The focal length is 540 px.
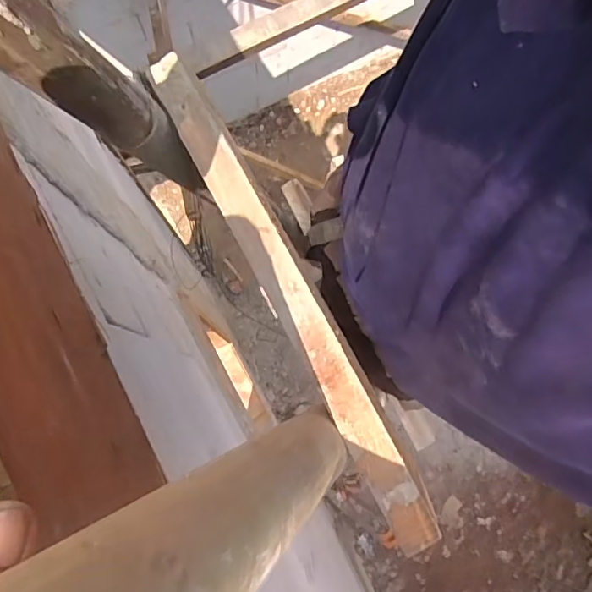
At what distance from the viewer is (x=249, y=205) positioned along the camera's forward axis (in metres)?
0.49

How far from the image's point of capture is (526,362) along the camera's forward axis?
0.24 m

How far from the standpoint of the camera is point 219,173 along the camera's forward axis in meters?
0.49

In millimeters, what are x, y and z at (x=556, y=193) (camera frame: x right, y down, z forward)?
(101, -40, 210)

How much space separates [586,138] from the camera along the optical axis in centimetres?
19.1

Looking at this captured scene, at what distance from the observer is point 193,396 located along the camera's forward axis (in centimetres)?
134.0

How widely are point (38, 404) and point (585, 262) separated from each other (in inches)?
11.87

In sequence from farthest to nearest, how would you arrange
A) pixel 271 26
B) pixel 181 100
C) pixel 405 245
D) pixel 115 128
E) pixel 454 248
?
pixel 271 26 → pixel 181 100 → pixel 115 128 → pixel 405 245 → pixel 454 248

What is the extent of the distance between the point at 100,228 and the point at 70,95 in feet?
1.98

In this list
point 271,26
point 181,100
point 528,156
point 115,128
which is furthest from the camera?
point 271,26

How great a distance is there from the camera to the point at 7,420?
0.29 m

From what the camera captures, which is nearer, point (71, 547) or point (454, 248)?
point (71, 547)

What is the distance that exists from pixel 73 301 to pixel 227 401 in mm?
962

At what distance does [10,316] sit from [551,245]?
12.55 inches

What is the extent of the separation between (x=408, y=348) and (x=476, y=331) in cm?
16.7

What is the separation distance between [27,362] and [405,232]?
254 millimetres

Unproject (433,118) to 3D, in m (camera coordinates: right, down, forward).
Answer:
(0.068, -0.087, 0.266)

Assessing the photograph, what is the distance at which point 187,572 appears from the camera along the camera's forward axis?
175 mm

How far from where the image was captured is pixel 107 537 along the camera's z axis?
0.550 feet

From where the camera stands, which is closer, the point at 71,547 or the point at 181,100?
the point at 71,547

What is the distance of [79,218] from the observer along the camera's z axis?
0.84 m

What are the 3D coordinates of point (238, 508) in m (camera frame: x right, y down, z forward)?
(-0.025, 0.092, 0.233)

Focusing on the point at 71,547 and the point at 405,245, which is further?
the point at 405,245
